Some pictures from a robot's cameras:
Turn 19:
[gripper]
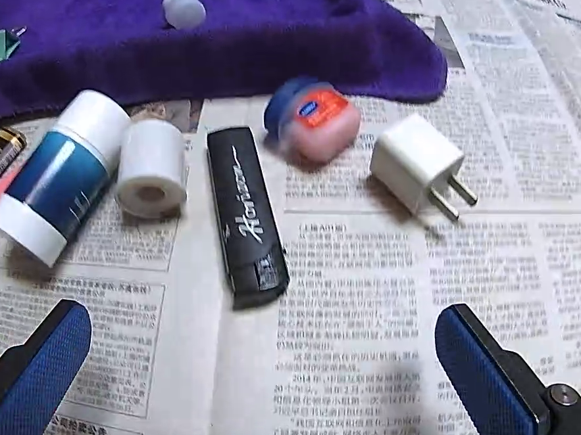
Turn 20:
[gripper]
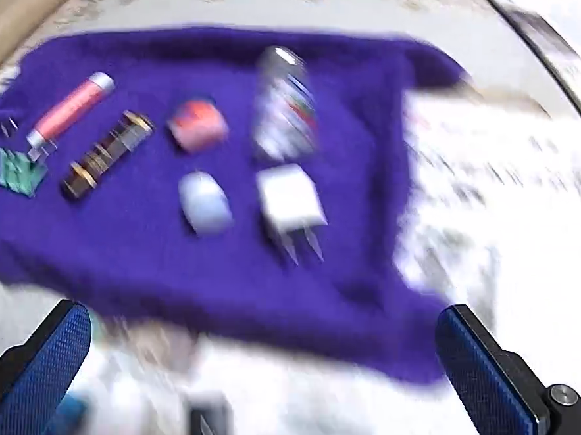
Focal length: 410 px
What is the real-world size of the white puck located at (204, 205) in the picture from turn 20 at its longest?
3.8 centimetres
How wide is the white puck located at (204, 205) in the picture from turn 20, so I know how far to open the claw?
2.6 centimetres
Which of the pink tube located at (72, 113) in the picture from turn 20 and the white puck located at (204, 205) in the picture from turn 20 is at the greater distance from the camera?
the pink tube
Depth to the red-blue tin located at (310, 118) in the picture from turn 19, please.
17.0 centimetres
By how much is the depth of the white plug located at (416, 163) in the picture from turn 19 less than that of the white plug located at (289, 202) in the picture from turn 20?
6.4 centimetres
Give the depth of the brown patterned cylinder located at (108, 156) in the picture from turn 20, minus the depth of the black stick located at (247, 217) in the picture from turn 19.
11.4 centimetres
